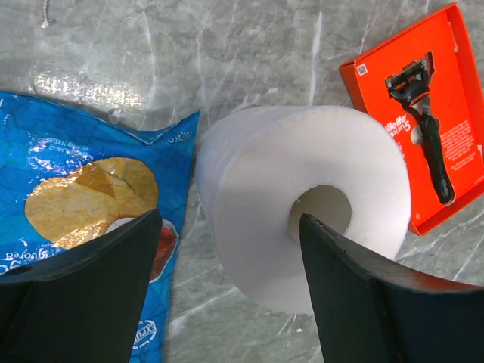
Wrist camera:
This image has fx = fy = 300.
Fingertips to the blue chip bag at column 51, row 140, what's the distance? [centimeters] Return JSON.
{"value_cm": 10.3}
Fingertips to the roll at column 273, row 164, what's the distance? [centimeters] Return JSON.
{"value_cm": 3.6}
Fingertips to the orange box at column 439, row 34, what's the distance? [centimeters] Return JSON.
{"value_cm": 23.1}
